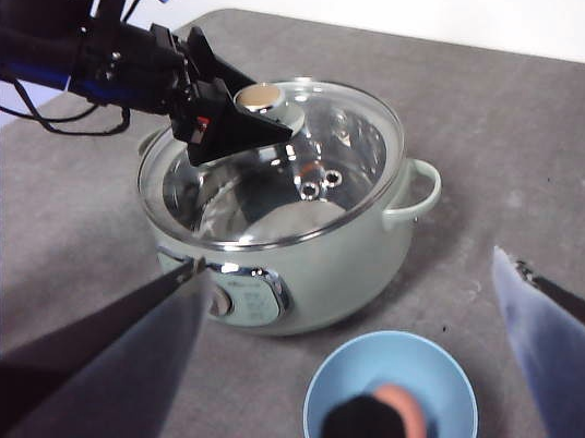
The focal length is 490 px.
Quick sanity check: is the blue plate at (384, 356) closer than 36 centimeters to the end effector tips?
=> Yes.
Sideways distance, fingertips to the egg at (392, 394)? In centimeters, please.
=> 2.9 centimeters to the right, roughly.
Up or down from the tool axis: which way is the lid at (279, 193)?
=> In the gripper frame, the vertical direction toward the lid at (279, 193) is down.
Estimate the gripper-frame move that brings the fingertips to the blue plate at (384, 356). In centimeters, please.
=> Shift 2.3 centimeters to the right, 20.3 centimeters down and 19.6 centimeters forward.
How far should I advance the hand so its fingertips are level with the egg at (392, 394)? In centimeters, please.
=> Around 17.8 centimeters to go.
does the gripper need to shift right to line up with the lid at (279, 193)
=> No.
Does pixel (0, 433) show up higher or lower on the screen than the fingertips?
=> In the 2D image, pixel (0, 433) appears lower than the fingertips.
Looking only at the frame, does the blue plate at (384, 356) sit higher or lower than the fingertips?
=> The blue plate at (384, 356) is lower in the frame.
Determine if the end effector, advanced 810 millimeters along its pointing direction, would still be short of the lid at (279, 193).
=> No.
